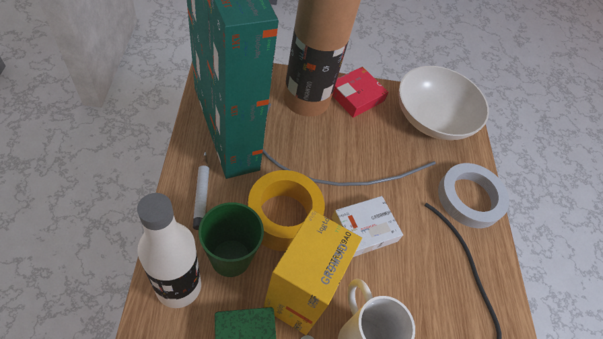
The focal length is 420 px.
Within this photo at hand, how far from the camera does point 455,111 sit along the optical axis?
82.6 cm

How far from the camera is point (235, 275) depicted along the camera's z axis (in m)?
0.59

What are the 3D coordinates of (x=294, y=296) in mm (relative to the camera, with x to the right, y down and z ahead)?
(-8, 142, 474)

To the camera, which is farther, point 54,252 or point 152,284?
point 54,252

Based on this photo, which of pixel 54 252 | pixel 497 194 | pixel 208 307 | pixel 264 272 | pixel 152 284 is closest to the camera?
pixel 152 284

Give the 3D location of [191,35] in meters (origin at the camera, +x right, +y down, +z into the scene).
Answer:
(-0.169, -0.206, 0.654)

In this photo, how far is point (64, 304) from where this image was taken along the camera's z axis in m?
1.37

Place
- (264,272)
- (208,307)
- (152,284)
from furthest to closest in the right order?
(264,272), (208,307), (152,284)

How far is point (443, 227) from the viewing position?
2.258 ft

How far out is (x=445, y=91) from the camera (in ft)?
2.75

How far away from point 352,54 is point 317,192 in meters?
1.73

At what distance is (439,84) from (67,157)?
144.4 cm

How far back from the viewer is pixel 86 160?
1662 millimetres

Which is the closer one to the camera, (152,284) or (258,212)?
(152,284)

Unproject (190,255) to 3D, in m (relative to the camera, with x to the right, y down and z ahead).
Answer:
(-0.119, 0.092, 0.458)

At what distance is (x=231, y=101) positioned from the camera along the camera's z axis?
0.53 meters

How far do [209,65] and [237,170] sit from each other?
0.17 meters

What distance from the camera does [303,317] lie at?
513 mm

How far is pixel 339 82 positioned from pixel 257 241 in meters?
0.37

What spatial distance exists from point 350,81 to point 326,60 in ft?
0.48

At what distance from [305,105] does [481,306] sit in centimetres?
42.4

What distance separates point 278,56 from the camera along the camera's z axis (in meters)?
2.13
